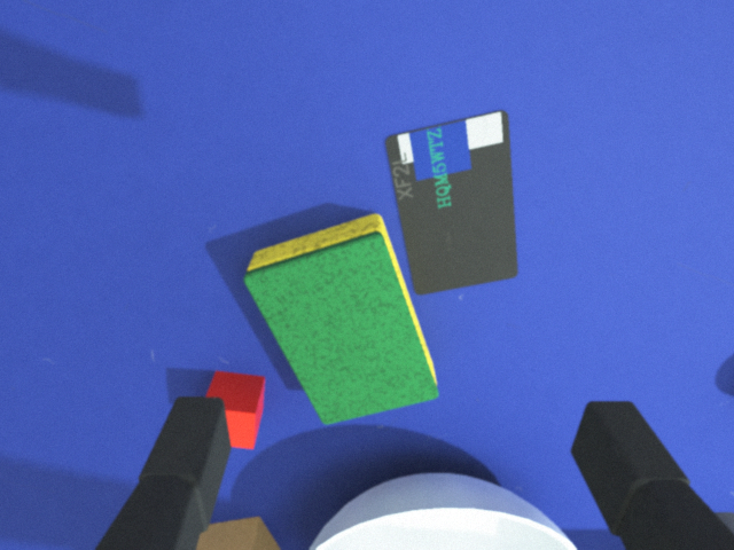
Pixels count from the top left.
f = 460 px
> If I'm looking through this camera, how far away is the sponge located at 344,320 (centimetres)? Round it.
22 cm
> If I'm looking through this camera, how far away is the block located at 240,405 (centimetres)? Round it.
25 cm
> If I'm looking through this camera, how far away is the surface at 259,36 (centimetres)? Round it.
18 cm
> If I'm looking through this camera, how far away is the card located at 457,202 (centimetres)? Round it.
22 cm
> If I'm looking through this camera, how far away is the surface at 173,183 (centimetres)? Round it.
21 cm
